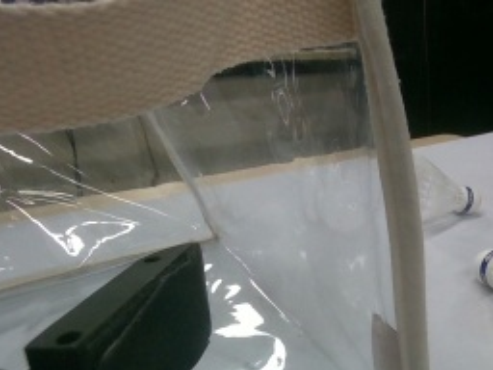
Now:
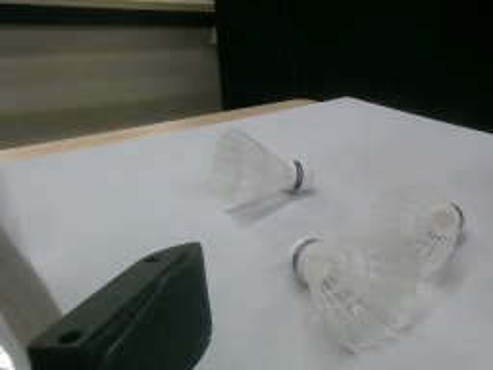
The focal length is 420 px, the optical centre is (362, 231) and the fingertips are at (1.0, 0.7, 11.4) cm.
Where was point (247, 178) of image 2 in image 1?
[432, 198]
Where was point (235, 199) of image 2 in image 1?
[422, 215]
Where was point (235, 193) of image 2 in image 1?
[423, 210]
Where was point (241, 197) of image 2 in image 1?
[426, 214]
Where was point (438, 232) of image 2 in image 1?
out of view
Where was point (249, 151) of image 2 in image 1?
[434, 176]
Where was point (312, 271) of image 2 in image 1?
out of view
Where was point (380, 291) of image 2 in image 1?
out of view
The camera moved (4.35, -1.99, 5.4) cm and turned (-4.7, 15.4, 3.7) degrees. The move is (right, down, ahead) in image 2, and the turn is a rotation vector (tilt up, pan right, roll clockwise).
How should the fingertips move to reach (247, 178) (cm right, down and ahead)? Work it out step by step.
Same point in image 1: (432, 198)
Lens distortion: small
Without the rotation = (432, 198) rotated by (4.7, -15.4, -3.7) degrees = (315, 162)
Shift in x = 315 - 247 = 68 px
Pixels from centre = 315 - 362 = -47 px
Depth = (focal length × move right - pixels from centre × move ahead) / shift = (420 × 4.35 - (-47) × 5.4) / 68 = (1827 - (-253.8)) / 68 = 2080.8 / 68 = 30.6 cm
Right of the camera = (x - centre x) × depth / focal length = (247 - 362) × 30.6 / 420 = -8.4 cm
Down from the camera = (y - centre y) × depth / focal length = (178 - 231) × 30.6 / 420 = -3.9 cm
Offset = (right, down, depth) - fingertips = (-8.4, -3.9, 30.6) - (1.0, 0.7, 11.4) = (-9.4, -4.6, 19.2) cm
Between the fingers? no
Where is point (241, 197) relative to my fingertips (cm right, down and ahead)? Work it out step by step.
Same point in image 1: (426, 214)
Lens distortion: small
Without the rotation = (426, 214) rotated by (4.7, -15.4, -3.7) degrees = (310, 179)
Shift in x = 310 - 241 = 69 px
Pixels from centre = 310 - 362 = -52 px
Depth = (focal length × move right - pixels from centre × move ahead) / shift = (420 × 4.35 - (-52) × 5.4) / 69 = (1827 - (-280.8)) / 69 = 2107.8 / 69 = 30.5 cm
Right of the camera = (x - centre x) × depth / focal length = (241 - 362) × 30.5 / 420 = -8.8 cm
Down from the camera = (y - centre y) × depth / focal length = (197 - 231) × 30.5 / 420 = -2.5 cm
Offset = (right, down, depth) - fingertips = (-8.8, -2.5, 30.5) - (1.0, 0.7, 11.4) = (-9.8, -3.2, 19.1) cm
Between the fingers? no
